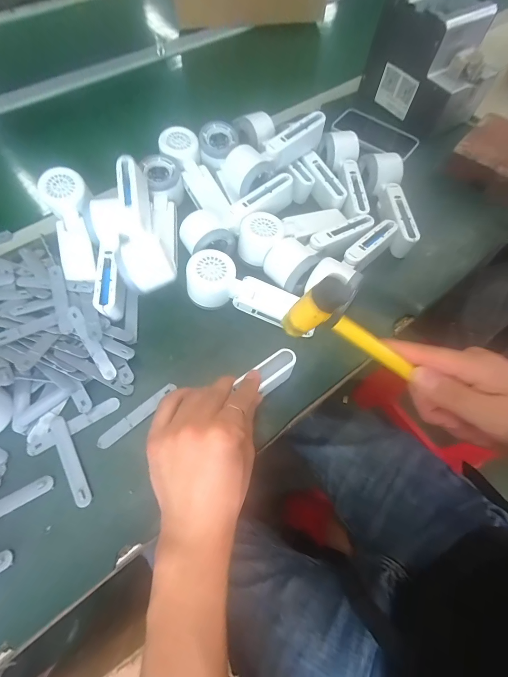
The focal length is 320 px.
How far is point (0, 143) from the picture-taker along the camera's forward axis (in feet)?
3.724

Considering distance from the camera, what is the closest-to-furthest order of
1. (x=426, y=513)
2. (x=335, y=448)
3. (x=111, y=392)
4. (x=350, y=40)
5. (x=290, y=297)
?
(x=111, y=392) → (x=290, y=297) → (x=426, y=513) → (x=335, y=448) → (x=350, y=40)

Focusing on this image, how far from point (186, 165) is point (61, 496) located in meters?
0.436

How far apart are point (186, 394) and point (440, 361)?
0.714 ft

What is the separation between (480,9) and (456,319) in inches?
18.55

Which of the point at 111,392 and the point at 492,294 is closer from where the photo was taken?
the point at 111,392

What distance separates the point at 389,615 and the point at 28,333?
0.508 m

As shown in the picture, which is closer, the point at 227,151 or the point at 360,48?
the point at 227,151

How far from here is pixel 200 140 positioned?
0.464 meters

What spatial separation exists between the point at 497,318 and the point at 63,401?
27.01 inches

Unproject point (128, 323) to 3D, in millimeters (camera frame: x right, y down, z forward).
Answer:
(-150, -18, 385)

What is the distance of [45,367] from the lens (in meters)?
0.342

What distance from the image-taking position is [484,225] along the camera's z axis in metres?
0.526

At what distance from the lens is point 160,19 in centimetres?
79.2

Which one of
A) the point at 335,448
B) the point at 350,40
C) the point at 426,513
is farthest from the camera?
the point at 350,40

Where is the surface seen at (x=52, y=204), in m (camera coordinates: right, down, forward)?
(-0.259, -0.173, 0.415)

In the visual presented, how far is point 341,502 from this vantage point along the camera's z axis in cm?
50.8

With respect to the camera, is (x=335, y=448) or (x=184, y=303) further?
(x=335, y=448)

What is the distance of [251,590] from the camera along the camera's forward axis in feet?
1.319

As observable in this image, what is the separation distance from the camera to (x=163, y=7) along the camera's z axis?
77.1cm

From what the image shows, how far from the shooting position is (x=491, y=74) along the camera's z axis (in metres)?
0.528

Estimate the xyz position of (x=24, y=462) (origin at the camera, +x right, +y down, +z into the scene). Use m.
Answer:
(-0.228, 0.123, 0.319)

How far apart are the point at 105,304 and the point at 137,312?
0.122 ft
